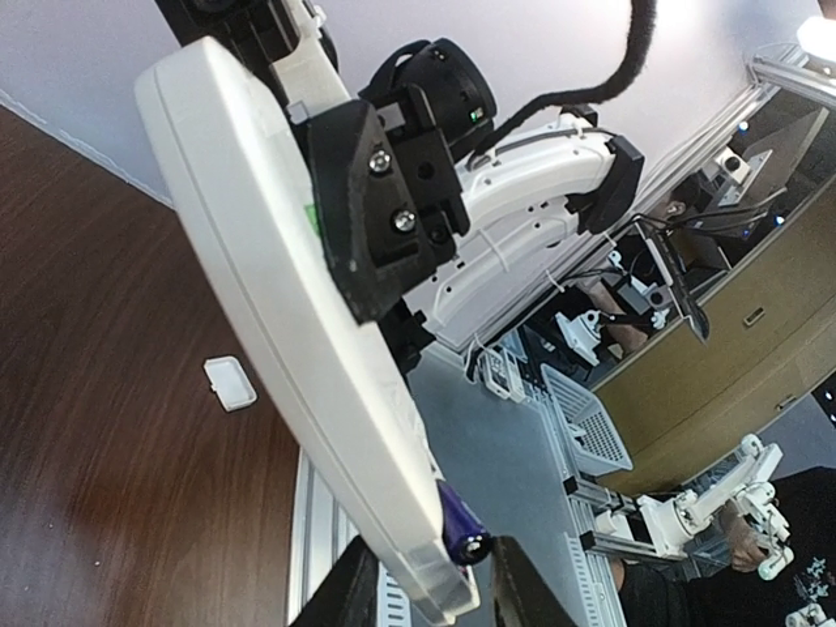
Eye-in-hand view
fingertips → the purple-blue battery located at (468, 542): 0.010 meters
